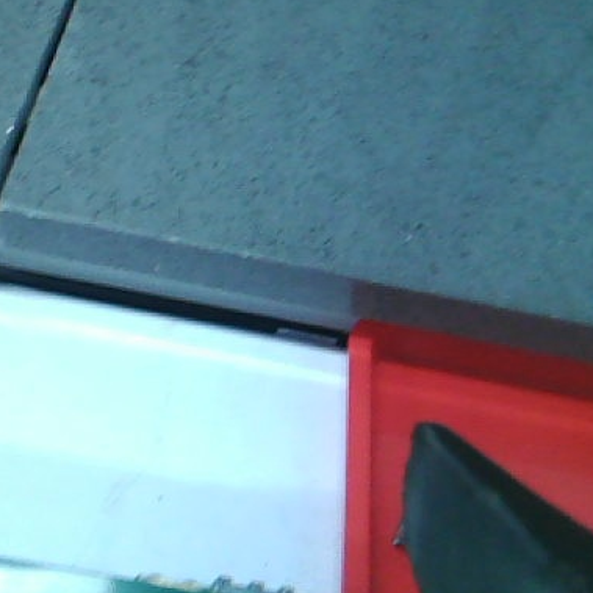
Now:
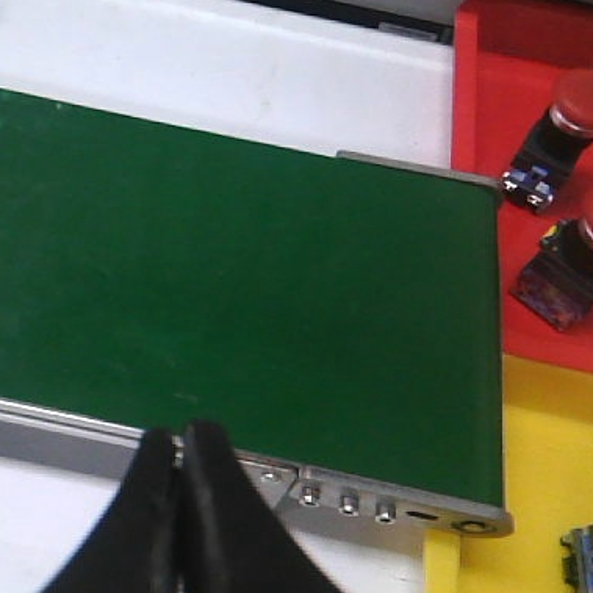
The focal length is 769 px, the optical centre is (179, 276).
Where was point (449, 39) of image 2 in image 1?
[345, 350]
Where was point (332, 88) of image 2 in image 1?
[227, 417]
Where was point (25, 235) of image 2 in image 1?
out of view
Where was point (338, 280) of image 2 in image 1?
out of view
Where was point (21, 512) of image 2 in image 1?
out of view
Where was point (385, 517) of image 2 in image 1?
out of view
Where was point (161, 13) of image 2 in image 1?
[52, 333]
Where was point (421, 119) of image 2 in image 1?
[319, 452]
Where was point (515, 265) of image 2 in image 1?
out of view
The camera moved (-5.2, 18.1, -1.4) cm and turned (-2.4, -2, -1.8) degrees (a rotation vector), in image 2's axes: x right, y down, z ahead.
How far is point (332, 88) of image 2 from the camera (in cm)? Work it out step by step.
In image 1: (227, 417)
Lens distortion: small
Without the rotation = (227, 417) rotated by (2.4, 2, 1.8) degrees = (250, 386)
Shift in y = 386 - 88 = 298 px
Pixels from centre = 386 - 276 = 110 px
Depth = (focal length * move down - pixels from centre * move ahead) / shift = (769 * 18.1 - 110 * (-1.4)) / 298 = (13918.9 - (-154)) / 298 = 14072.9 / 298 = 47.2 cm
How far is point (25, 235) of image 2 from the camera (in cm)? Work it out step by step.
In image 1: out of view, so can't triangulate
Depth ~ 32.3 cm
